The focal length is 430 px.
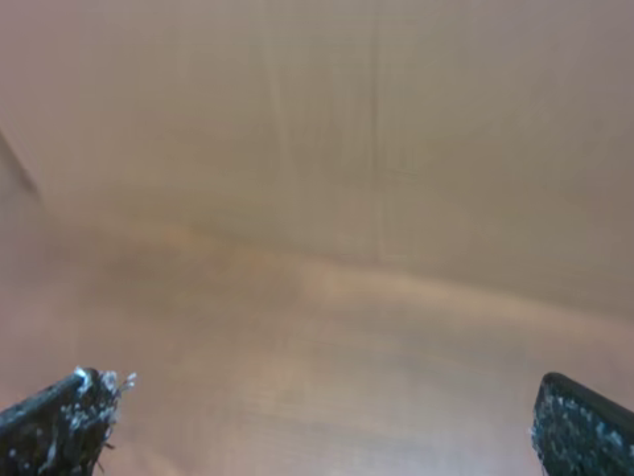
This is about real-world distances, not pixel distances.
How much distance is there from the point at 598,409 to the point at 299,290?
63.0 centimetres

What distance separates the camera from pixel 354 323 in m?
0.632

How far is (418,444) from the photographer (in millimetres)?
489

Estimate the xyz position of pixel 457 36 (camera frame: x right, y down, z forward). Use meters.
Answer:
(0.146, -0.209, 0.437)

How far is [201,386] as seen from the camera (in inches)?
23.10

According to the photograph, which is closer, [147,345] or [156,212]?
[147,345]

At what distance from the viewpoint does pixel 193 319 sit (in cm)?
68.0

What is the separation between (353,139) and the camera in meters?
0.570

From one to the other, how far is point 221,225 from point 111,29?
353 millimetres

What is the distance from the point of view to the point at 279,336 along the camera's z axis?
0.632m

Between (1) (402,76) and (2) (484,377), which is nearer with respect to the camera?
(1) (402,76)

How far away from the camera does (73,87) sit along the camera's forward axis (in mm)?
732

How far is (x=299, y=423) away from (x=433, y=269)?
300mm

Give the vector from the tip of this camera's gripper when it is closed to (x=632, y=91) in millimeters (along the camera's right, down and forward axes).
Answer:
(303, -176, 307)

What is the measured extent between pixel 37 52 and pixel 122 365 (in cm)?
53.0

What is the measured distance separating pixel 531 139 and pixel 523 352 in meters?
0.277

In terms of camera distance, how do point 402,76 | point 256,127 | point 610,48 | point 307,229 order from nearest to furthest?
point 610,48 → point 402,76 → point 256,127 → point 307,229

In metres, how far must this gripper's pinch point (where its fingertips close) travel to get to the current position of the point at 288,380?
0.508

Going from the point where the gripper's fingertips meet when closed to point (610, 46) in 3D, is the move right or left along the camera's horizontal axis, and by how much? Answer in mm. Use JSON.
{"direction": "right", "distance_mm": 272}

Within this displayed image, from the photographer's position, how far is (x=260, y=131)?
2.047 feet

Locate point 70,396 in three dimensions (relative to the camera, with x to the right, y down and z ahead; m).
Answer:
(-0.047, 0.030, 0.083)

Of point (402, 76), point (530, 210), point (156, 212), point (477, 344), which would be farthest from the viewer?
point (156, 212)

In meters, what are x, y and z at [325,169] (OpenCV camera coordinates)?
(0.013, -0.098, 0.620)

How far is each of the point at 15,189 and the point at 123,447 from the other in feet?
2.547

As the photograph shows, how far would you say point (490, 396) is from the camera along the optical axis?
1.704 feet

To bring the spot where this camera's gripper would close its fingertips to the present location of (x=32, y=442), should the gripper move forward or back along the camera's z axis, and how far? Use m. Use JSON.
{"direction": "back", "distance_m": 0.022}

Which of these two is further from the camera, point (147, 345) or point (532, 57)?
point (147, 345)
